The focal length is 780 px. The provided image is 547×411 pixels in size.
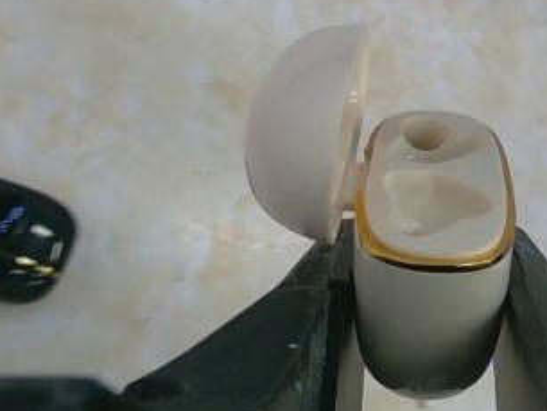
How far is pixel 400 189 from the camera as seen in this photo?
11.2 centimetres

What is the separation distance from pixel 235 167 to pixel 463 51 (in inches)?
5.95

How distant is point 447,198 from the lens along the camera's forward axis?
0.362 ft

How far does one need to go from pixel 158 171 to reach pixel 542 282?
0.27 m

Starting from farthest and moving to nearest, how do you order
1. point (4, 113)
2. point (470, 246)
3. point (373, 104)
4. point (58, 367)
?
point (373, 104) → point (4, 113) → point (58, 367) → point (470, 246)

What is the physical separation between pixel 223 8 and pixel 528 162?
0.18 meters

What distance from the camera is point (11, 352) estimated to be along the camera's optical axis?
0.33 metres

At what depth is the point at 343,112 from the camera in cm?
11.9

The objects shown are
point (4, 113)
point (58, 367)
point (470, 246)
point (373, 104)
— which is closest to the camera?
point (470, 246)

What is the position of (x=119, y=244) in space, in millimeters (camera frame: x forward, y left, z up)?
(349, 63, -16)

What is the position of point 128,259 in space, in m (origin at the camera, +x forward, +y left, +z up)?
(0.348, 0.059, -0.022)

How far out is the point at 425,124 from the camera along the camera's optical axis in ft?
0.42

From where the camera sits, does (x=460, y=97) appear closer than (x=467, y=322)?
No

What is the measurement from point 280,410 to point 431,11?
38.9cm

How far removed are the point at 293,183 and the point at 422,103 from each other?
30.3 centimetres

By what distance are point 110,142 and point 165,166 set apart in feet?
0.08

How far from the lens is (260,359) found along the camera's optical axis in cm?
8.7

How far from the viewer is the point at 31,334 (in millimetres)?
331

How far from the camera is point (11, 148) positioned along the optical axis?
0.35 meters

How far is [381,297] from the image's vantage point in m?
0.10

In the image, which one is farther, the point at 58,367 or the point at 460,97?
the point at 460,97

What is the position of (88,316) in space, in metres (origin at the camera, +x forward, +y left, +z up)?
(0.338, 0.072, -0.044)
